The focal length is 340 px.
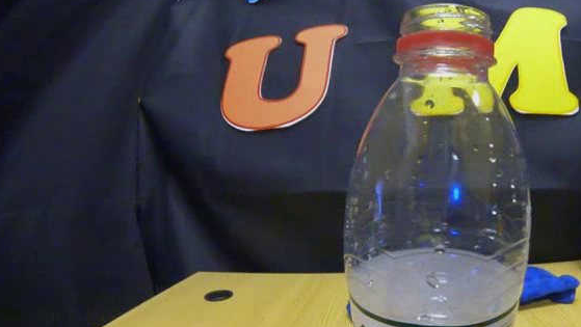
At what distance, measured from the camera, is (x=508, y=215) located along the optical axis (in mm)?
71

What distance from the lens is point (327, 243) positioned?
61.4 centimetres

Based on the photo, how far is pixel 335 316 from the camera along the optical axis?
0.40 m

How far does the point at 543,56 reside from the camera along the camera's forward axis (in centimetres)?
49.9

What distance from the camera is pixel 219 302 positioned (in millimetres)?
494

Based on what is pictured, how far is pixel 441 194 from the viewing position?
7.4 centimetres

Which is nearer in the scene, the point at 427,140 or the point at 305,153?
the point at 427,140

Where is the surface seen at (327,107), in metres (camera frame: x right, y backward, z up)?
(0.066, -0.644, 0.123)

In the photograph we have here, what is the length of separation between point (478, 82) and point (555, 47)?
66.2 cm

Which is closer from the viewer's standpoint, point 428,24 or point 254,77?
point 428,24

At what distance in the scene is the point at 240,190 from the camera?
0.69 meters

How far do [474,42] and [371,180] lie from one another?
0.05 metres

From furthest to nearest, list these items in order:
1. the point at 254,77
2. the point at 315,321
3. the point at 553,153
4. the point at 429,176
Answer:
the point at 254,77, the point at 553,153, the point at 315,321, the point at 429,176

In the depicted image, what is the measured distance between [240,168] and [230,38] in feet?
1.23

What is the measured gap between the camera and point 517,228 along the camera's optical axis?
2.79 inches

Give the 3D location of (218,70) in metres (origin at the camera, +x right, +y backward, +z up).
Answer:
(-0.191, -0.765, 0.254)

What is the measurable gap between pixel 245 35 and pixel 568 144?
756 millimetres

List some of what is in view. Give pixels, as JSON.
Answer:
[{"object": "clear water bottle", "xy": [437, 271]}]
